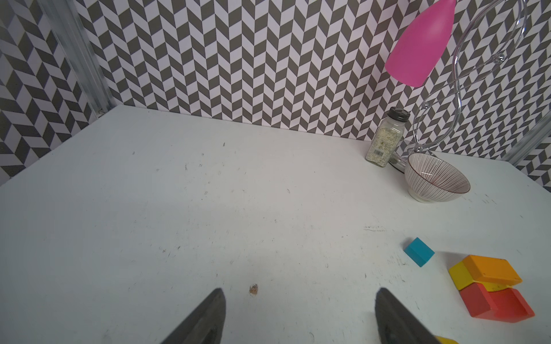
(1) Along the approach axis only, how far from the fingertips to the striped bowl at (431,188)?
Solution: 24.2 centimeters
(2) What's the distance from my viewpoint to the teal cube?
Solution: 28.3 centimeters
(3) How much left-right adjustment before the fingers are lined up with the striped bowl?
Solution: right by 23.9 centimeters
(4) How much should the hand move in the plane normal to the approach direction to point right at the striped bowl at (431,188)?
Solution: right by 23.9 centimeters / down by 6.3 centimeters
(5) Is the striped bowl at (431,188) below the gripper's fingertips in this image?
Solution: no
